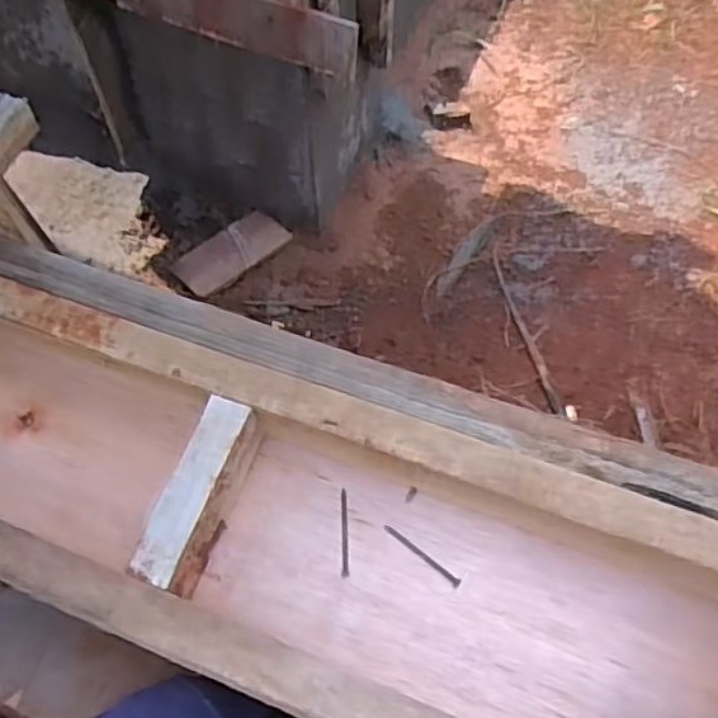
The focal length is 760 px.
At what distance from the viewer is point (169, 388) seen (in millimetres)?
645

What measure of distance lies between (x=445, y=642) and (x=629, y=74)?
1.187m

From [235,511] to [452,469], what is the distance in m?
0.186

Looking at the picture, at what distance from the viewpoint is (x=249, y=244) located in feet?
3.781

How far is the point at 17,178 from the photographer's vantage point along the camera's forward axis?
3.908 ft

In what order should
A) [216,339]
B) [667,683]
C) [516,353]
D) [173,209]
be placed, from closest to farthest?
[667,683]
[216,339]
[516,353]
[173,209]

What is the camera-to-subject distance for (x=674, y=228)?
116.2cm

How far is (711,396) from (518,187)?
46.8cm

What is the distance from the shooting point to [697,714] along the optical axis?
0.519m

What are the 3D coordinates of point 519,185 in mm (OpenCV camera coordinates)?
(260, -280, 1257)

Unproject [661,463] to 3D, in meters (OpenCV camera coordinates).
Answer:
(0.235, 0.081, 0.596)

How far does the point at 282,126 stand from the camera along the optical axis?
1046mm

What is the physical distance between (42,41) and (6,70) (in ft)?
0.311

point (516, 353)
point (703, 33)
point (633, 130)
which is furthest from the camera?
point (703, 33)

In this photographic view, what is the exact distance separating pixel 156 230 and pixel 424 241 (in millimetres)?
410

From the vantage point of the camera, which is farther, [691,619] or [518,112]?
[518,112]

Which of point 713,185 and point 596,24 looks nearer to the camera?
point 713,185

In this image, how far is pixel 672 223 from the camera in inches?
46.01

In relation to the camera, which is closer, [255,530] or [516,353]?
[255,530]

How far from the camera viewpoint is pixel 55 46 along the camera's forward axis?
116.7cm

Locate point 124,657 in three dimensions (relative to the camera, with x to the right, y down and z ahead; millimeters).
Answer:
(-206, 263, 658)

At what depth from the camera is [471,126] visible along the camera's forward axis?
1.350 metres

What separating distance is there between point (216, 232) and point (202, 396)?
0.576 m
